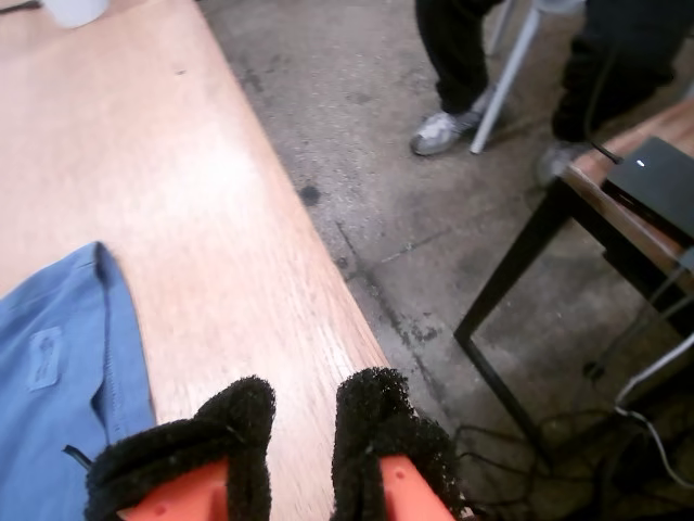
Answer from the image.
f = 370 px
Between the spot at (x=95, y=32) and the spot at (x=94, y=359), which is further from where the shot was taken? spot at (x=95, y=32)
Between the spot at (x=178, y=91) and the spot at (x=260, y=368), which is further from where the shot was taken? spot at (x=178, y=91)
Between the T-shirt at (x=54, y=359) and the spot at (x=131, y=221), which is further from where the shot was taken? spot at (x=131, y=221)
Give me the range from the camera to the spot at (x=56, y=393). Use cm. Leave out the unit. 21.5
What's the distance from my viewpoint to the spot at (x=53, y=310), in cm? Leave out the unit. 24.3
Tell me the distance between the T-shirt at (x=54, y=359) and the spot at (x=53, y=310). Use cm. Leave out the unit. 3.5
